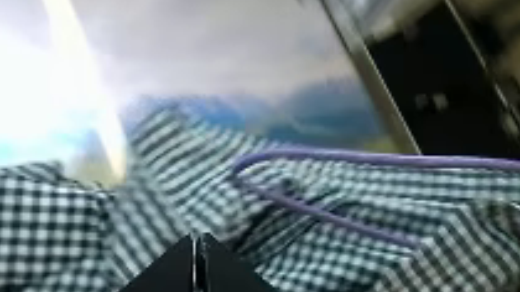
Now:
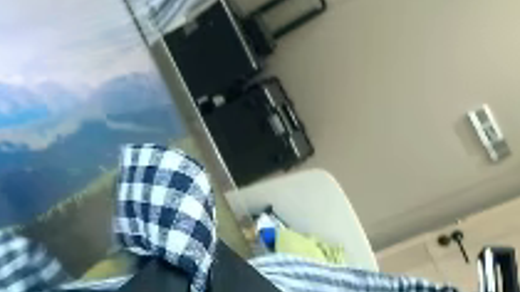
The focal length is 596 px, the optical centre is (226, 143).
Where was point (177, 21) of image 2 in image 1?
[380, 24]
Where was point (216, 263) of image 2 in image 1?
on the gripper
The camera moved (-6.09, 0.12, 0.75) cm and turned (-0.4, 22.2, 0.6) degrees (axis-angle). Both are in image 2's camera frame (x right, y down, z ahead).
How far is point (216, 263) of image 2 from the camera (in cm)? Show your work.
Same point in image 1: it moves with the camera, so can't triangulate
Depth: about 13.4 cm
